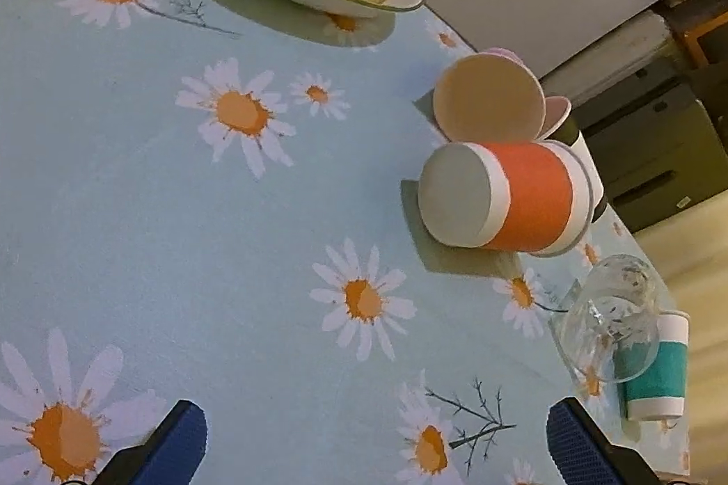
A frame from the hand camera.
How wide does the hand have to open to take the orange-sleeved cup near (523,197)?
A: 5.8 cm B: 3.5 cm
A: 5.8 cm
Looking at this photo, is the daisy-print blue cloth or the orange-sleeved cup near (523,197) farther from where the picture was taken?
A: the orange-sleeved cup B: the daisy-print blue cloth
A: the orange-sleeved cup
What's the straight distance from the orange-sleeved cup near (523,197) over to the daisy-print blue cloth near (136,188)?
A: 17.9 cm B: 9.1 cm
A: 17.9 cm
